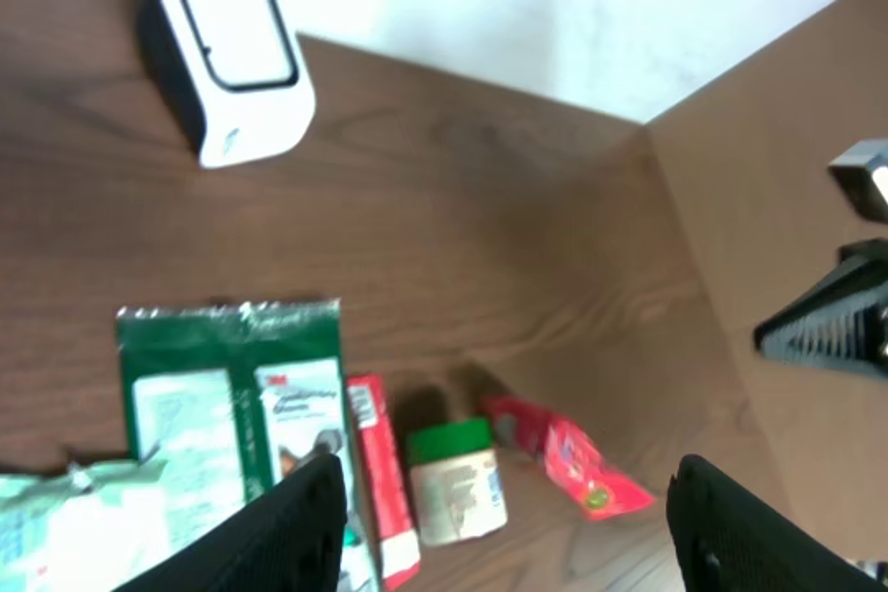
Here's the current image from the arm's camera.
**Question:** Direction check: does moving the jar to the package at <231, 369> mean going left or right in the image?
**Answer:** Left

**Question:** Given the barcode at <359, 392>, is the red snack bag at <530, 428> left or right of it in the image?
**Answer:** Right

**Question:** On the screen, to get to the package, which vertical direction does the jar need to take?
**Answer:** Up

**Question:** Direction in the image for moving the barcode to the jar? Answer up or down.
**Answer:** Down

